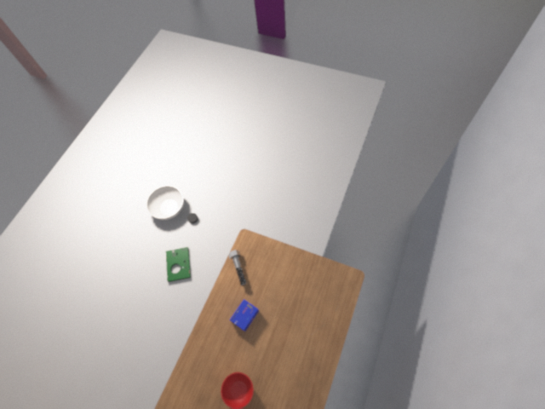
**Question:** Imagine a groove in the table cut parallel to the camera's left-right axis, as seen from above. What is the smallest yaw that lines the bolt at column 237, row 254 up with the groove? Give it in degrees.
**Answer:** roughly 71°

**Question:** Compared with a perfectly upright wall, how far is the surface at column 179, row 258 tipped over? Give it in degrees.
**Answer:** roughly 89°

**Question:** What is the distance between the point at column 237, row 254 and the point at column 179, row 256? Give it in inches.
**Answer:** roughly 7 in

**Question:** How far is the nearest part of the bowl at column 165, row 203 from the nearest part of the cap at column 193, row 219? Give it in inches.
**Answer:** roughly 1 in

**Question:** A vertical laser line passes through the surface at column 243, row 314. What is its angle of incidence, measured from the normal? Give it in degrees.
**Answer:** roughly 0°

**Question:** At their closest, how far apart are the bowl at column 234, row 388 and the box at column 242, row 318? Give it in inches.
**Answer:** roughly 4 in

